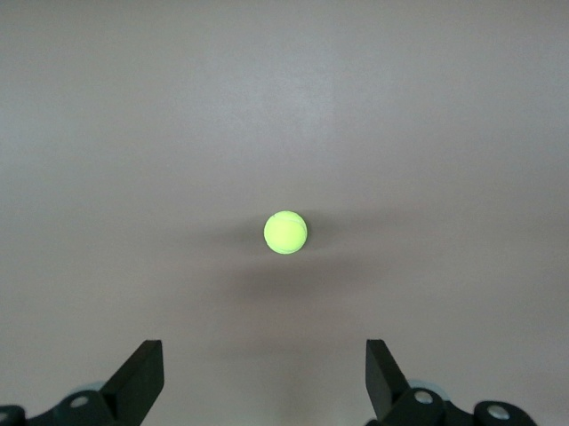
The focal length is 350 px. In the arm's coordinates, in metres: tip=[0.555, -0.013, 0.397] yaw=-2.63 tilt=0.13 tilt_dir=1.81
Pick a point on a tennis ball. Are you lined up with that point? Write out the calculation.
Tennis ball: pixel (286, 233)
Where the gripper would land: (289, 203)
Offset right in the image ≈ -0.001 m
Offset up in the image ≈ -0.029 m
Image right, in the arm's axes = (cos(yaw), sin(yaw)) = (cos(-2.63), sin(-2.63)) = (-0.872, -0.490)
Image up, in the arm's axes = (-sin(yaw), cos(yaw)) = (0.490, -0.872)
Move = offset right · image right + offset up · image up = -0.001 · (-0.872, -0.490) + (-0.029) · (0.490, -0.872) = (-0.013, 0.026) m
Goal = tip + move = (0.555, -0.013) + (-0.013, 0.026) = (0.542, 0.013) m
Distance to move = √((-0.013)² + 0.026²) = 0.029 m
Lined up (within 0.02 m)? 0.029 ≥ 0.02, so no
